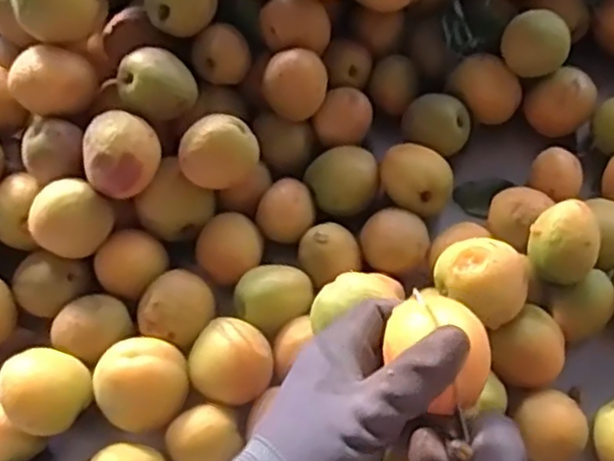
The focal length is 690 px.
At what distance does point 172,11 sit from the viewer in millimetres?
434

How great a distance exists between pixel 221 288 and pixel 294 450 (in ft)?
0.616

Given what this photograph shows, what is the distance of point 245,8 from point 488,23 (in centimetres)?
16.0

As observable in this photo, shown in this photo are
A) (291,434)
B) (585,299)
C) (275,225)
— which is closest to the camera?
(291,434)

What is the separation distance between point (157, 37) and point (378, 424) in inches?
11.36

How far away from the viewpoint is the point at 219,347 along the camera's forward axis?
0.396m

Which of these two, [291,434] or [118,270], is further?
[118,270]

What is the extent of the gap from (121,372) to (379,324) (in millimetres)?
150

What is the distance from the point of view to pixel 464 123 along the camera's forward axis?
0.455 m

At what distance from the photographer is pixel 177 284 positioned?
41.8 cm

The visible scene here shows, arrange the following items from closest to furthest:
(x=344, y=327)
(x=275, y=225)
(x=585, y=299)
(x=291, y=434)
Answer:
(x=291, y=434), (x=344, y=327), (x=585, y=299), (x=275, y=225)

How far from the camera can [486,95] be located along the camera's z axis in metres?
0.464

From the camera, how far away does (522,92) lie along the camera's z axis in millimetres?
473

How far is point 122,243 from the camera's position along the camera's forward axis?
43.9cm

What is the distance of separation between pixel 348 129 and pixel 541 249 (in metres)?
0.153

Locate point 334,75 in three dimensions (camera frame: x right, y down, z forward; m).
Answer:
(0.020, -0.102, 0.468)

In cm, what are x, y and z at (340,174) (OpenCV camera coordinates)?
(2.2, -3.5, 44.2)

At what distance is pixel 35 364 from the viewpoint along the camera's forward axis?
39.1 centimetres

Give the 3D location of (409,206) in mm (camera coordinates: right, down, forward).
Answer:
(66, -15, 436)

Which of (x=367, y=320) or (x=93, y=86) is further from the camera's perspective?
(x=93, y=86)

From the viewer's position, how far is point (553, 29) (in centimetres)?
44.5

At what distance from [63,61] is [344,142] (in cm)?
17.4

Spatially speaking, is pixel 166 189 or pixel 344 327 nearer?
pixel 344 327
